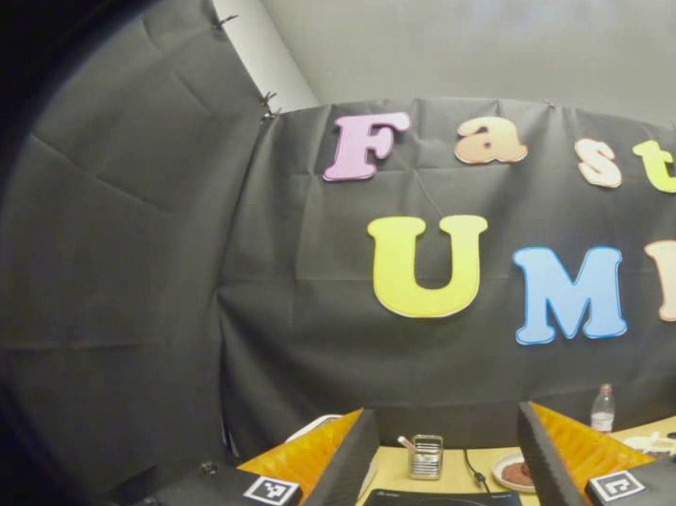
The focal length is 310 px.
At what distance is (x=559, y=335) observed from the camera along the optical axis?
2.147 ft

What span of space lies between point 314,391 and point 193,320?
0.441 metres

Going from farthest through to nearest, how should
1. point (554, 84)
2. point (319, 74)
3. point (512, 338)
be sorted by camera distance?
point (319, 74) → point (554, 84) → point (512, 338)

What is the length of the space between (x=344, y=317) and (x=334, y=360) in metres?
0.147

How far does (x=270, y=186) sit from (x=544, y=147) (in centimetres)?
102.5

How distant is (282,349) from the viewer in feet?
2.909

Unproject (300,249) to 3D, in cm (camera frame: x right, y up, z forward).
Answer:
(-12.1, 1.5, 97.8)

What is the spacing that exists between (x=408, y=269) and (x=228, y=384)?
0.730 meters

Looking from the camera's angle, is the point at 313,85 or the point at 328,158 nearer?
the point at 328,158

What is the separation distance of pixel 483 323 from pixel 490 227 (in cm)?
33.6

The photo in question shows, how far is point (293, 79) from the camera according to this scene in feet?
6.737

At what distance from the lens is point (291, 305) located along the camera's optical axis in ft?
3.024

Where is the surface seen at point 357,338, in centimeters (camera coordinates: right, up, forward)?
(4.9, -27.5, 83.9)

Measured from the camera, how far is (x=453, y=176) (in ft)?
3.038

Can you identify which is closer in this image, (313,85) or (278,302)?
(278,302)

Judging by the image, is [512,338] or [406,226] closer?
[512,338]

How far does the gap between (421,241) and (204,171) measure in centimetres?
80.3

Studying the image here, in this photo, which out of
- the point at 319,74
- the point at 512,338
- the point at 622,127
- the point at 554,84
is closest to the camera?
the point at 512,338

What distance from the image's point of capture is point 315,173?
1.075 m

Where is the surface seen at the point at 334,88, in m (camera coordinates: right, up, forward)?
(-0.166, 1.639, 2.352)

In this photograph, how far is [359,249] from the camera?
925mm

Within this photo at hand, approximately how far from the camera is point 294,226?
39.93 inches

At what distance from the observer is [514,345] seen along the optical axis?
2.291 ft
